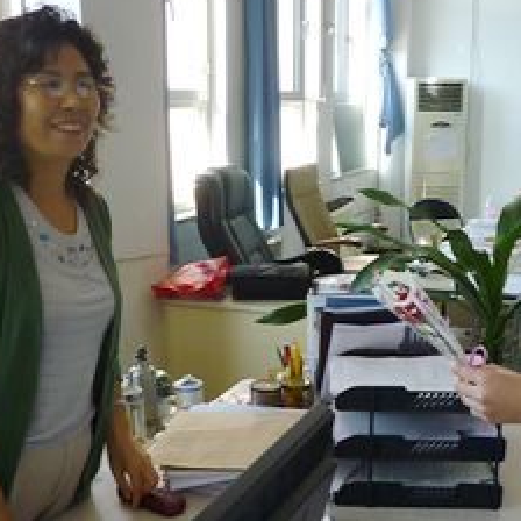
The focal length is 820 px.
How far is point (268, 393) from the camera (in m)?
2.116
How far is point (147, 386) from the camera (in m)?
1.986
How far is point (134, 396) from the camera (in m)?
1.931
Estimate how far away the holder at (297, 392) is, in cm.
215.2
